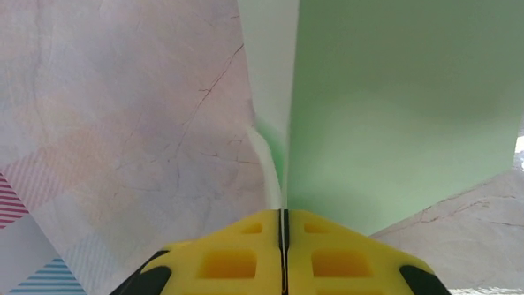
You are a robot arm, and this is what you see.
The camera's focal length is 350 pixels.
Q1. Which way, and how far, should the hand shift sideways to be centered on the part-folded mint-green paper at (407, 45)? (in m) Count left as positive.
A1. -0.038

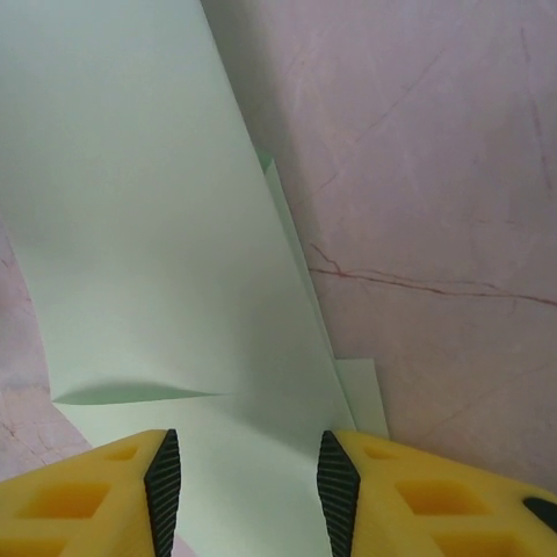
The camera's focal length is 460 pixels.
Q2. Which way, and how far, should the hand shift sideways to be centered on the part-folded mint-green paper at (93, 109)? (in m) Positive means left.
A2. 0.038

